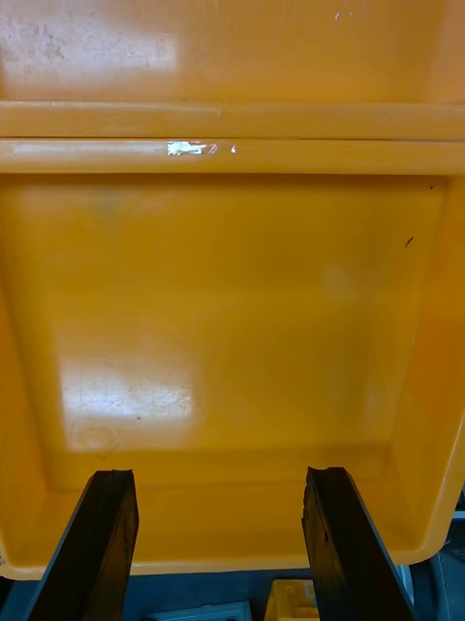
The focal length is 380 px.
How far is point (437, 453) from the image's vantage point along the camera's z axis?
0.882ft

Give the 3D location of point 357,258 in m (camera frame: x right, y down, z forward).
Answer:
(0.093, -0.029, 0.263)

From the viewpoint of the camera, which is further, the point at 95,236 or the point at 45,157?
the point at 95,236

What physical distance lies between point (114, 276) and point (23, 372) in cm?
10.7

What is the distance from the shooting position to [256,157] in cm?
17.6

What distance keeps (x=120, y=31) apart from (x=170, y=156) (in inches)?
3.69

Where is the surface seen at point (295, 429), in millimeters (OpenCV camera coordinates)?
(61, 107, 319)

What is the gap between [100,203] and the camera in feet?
0.79

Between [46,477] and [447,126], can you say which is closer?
[447,126]

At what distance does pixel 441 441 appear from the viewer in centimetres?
26.4

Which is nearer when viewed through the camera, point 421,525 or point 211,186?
point 211,186

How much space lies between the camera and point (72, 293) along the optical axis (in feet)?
0.87

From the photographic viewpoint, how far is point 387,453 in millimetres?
332

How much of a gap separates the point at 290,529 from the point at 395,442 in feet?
0.38

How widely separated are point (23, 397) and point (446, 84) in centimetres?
35.5

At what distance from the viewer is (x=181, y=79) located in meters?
0.22

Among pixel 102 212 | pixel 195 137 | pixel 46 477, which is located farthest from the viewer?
pixel 46 477

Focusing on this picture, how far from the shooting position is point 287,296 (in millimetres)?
272

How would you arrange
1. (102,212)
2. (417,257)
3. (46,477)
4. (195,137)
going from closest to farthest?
(195,137)
(102,212)
(417,257)
(46,477)

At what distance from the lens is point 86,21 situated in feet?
0.67

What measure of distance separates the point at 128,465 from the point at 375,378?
219mm

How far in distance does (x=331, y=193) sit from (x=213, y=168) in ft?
0.33

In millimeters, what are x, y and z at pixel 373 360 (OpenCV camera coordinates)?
(117, 46, 296)
